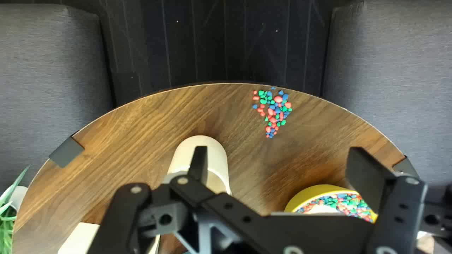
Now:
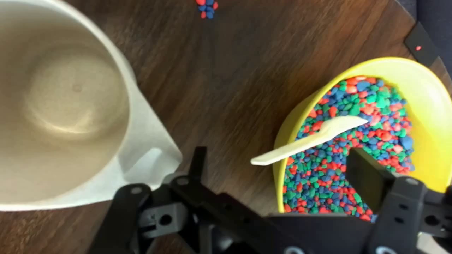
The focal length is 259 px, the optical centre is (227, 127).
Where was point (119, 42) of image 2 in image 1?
[223, 142]
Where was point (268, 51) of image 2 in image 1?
[298, 157]
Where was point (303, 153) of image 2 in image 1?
hidden
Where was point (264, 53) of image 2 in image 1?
[295, 157]
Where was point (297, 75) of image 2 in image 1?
[312, 171]
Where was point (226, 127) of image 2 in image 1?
[264, 188]
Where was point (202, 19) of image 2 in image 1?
[266, 137]
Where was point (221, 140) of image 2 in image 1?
[259, 194]
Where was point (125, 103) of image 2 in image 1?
hidden
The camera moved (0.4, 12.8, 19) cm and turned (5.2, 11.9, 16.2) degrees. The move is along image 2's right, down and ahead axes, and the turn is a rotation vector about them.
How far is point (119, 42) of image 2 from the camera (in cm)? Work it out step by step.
Same point in image 1: (223, 142)
Lens distortion: small
With the camera's turn undone = (223, 142) rotated by (-5.2, -11.9, -16.2) degrees = (177, 174)
Parallax in y = 174 - 42 = 132 px
Pixels from centre = 174 - 127 = 47 px
Depth = (focal length × move down - pixels from centre × move ahead) / parallax = (259 × 12.8 - 47 × 19) / 132 = (3315.2 - 893) / 132 = 2422.2 / 132 = 18.3 cm
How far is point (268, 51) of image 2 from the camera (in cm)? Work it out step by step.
Same point in image 1: (298, 157)
Lens distortion: small
With the camera's turn undone = (298, 157) rotated by (-5.2, -11.9, -16.2) degrees = (252, 166)
Parallax in y = 166 - 51 = 115 px
Pixels from centre = 166 - 127 = 39 px
Depth = (focal length × move down - pixels from centre × move ahead) / parallax = (259 × 12.8 - 39 × 19) / 115 = (3315.2 - 741) / 115 = 2574.2 / 115 = 22.4 cm
